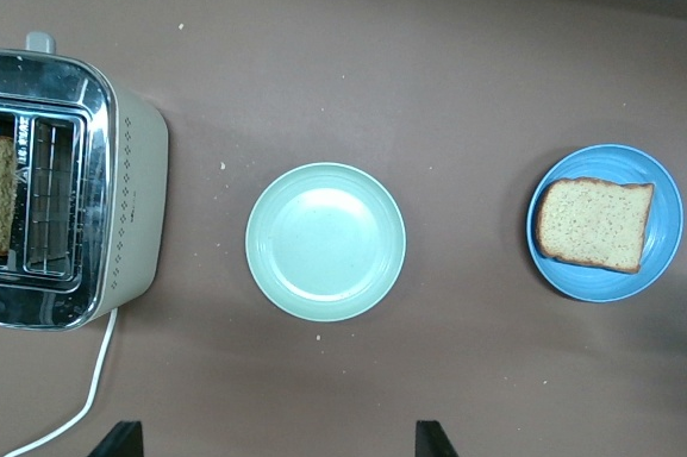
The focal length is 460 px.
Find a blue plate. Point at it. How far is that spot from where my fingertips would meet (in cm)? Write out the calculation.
Where the fingertips would meet: pixel (281, 430), depth ≈ 16.4 cm
Blue plate: pixel (613, 162), depth ≈ 58.2 cm
Forward = object depth - fingertip depth = 58.2 - 16.4 = 41.8 cm
Right of the fingertips ≈ 39.7 cm
Down from the fingertips ≈ -18.1 cm
Distance = √(forward² + right² + down²) = √(41.8² + 39.7² + (-18.1)²) = 60.4 cm
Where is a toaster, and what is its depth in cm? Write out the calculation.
Pixel: (89, 141)
Opposite edges: (47, 329), (57, 54)
Span in the image = √((57 - 47)² + (329 - 54)²) = 275 px
Real span ≈ 24.4 cm
Depth = focal length · real span / span in the image = 460 · 24.4 / 275 = 40.8 cm
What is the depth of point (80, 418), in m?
0.610
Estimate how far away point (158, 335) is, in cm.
60.6
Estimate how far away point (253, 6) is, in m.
0.566
